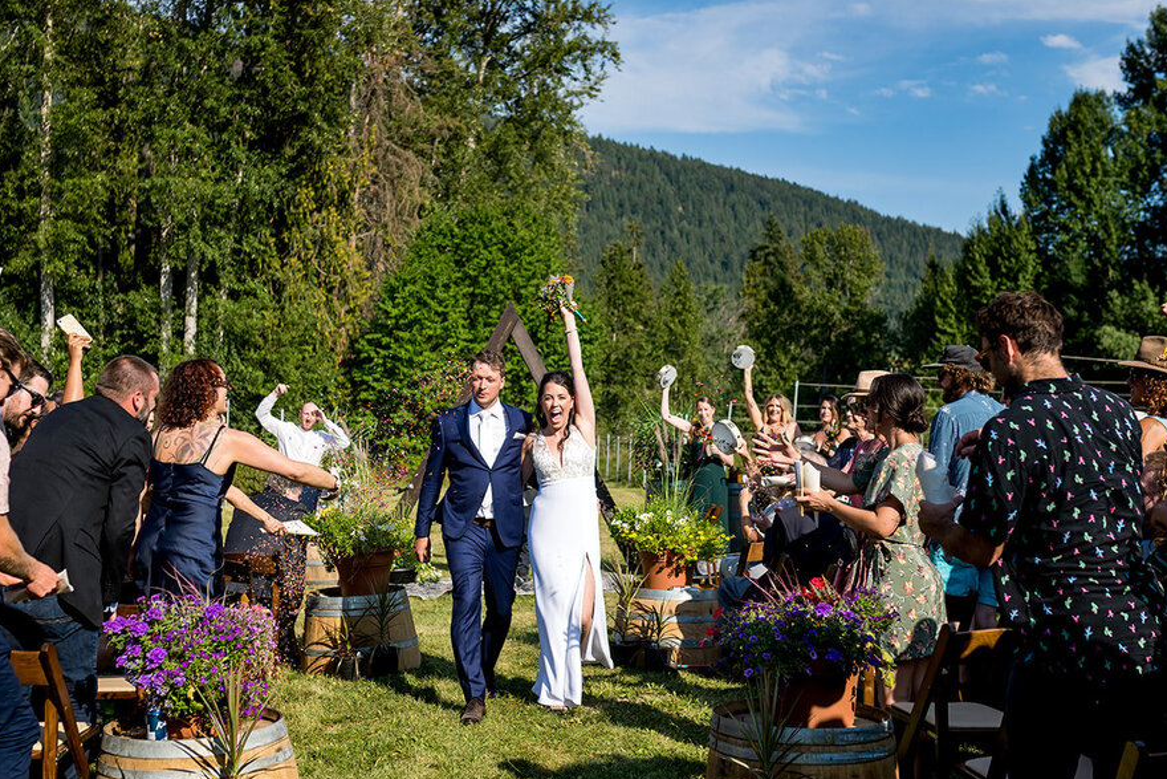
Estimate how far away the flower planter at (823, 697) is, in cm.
437.1
